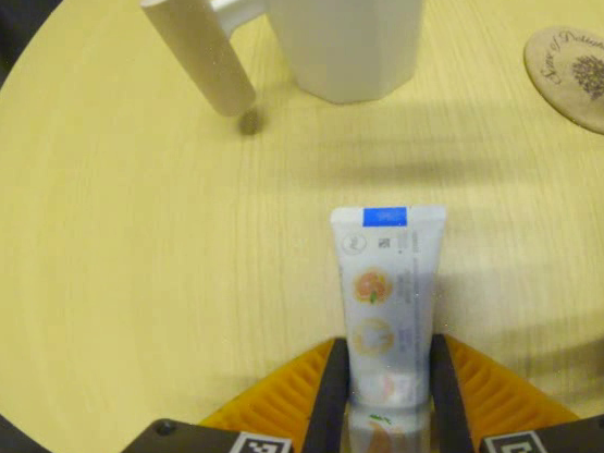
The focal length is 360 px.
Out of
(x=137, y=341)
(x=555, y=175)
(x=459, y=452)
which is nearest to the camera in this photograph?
(x=459, y=452)

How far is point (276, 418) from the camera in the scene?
0.302 ft

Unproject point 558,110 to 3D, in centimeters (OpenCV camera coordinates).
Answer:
(14.0, -7.3, 14.5)

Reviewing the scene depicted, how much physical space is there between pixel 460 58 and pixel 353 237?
0.480 ft

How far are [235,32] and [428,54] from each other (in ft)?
0.456

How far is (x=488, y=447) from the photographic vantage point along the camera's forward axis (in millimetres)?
60

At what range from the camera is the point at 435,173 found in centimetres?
15.6

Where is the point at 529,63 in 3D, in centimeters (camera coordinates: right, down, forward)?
(13.1, -11.1, 15.3)

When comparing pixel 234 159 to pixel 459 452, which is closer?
pixel 459 452

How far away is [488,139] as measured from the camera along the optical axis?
153 millimetres

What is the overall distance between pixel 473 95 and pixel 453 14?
0.272 ft

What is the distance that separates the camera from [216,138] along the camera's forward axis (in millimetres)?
191

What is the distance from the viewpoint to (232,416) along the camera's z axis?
0.094 m

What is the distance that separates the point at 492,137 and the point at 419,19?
0.257 feet

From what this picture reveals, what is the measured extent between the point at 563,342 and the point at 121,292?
0.773 ft

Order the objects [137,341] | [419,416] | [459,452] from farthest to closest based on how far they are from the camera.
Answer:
[137,341] > [419,416] > [459,452]

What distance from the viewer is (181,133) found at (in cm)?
19.8

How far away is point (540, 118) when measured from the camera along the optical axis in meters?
0.148

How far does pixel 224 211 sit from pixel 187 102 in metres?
0.091

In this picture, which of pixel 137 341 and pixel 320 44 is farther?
pixel 137 341

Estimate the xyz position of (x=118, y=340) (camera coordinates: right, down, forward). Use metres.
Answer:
(-0.114, 0.077, 0.178)

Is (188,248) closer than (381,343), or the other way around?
(381,343)

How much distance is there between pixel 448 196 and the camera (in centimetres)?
15.2
